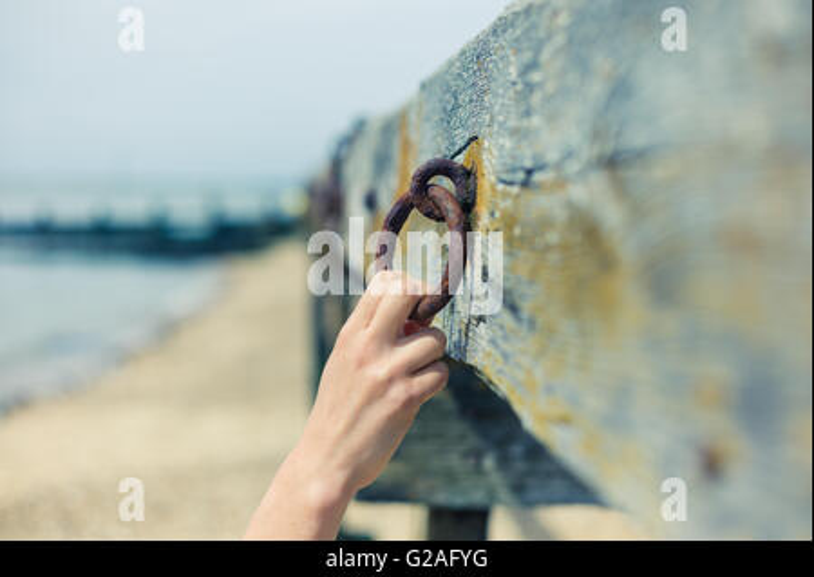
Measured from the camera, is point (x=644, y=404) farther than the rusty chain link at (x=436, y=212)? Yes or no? No
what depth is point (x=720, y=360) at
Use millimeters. The depth is 383 mm.
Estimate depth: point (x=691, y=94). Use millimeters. I'd estimate 391 mm.
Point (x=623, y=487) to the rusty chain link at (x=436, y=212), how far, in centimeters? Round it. That's roughly 26 cm.
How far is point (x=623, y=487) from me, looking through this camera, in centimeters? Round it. I'd estimate 43 cm.
